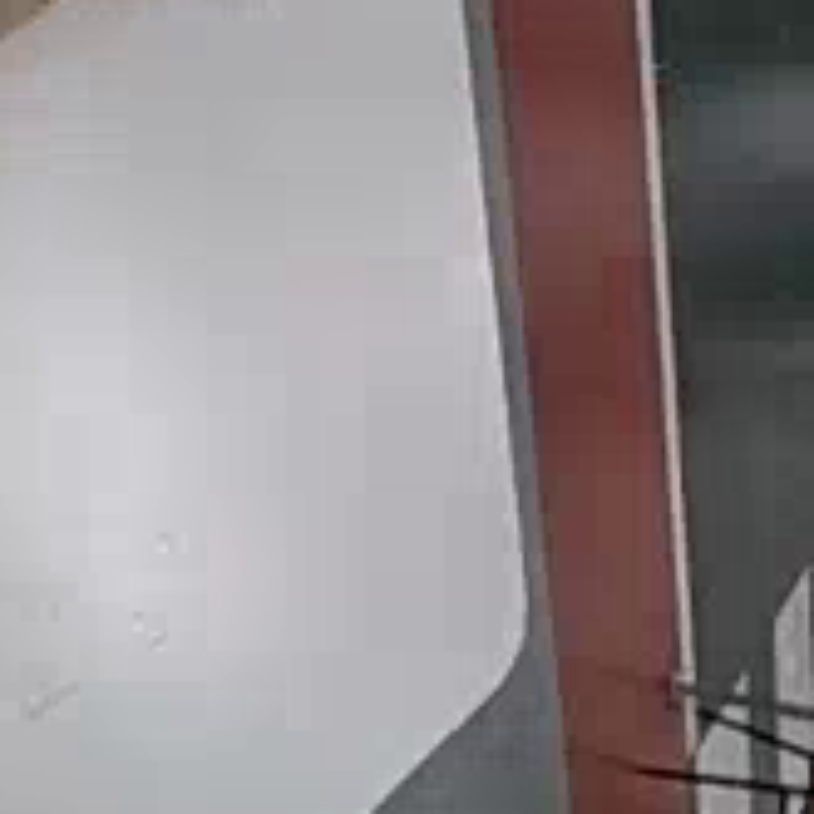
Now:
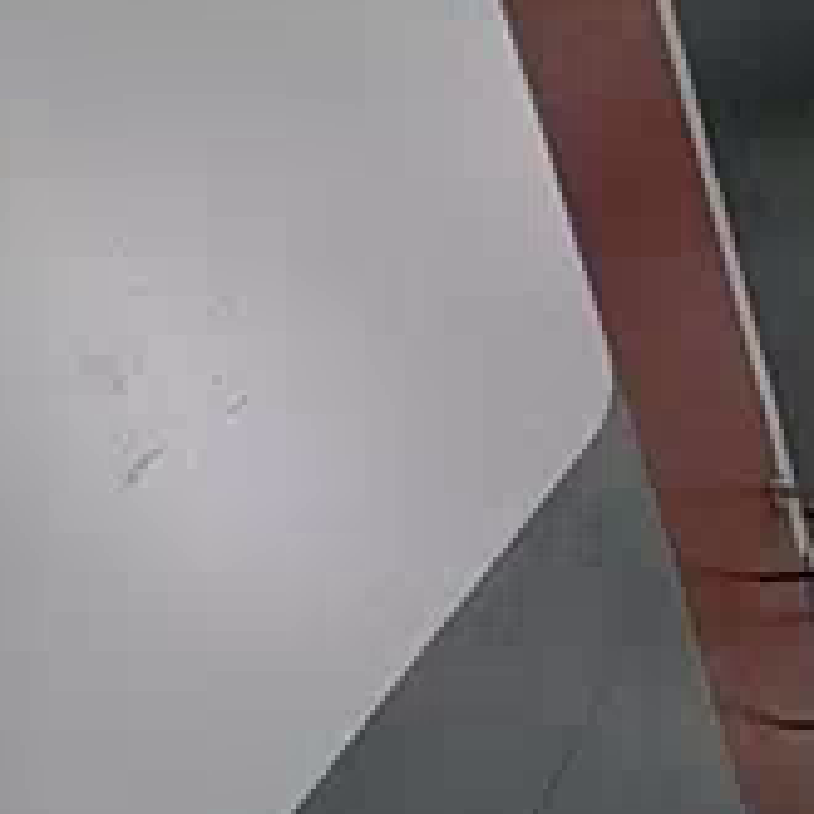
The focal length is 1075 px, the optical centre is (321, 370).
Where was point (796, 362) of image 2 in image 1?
[717, 559]
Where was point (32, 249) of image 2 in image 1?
out of view
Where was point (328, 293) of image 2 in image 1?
[271, 527]
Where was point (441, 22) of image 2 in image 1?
[435, 267]
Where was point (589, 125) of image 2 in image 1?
[563, 297]
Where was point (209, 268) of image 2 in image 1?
[161, 498]
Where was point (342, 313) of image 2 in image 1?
[281, 548]
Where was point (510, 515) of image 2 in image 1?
[404, 757]
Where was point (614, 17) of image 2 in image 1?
[606, 199]
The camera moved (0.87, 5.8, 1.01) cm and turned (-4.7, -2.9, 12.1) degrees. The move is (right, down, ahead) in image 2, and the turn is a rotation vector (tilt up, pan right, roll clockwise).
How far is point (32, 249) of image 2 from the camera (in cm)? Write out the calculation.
Match in image 1: out of view, so can't triangulate
Estimated depth ≈ 31.7 cm
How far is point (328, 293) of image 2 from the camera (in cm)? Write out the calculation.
Match in image 1: (271, 527)
Lens distortion: small
Without the rotation = (271, 527) rotated by (4.7, 2.9, -12.1) degrees = (350, 440)
Shift in y = 440 - 293 = 147 px
Pixels from centre = 440 - 370 = 70 px
Depth = (focal length · move down - pixels from centre · move ahead) / shift = (1075 · 5.8 - 70 · 1.01) / 147 = (6235 - 70.7) / 147 = 6164.3 / 147 = 41.9 cm
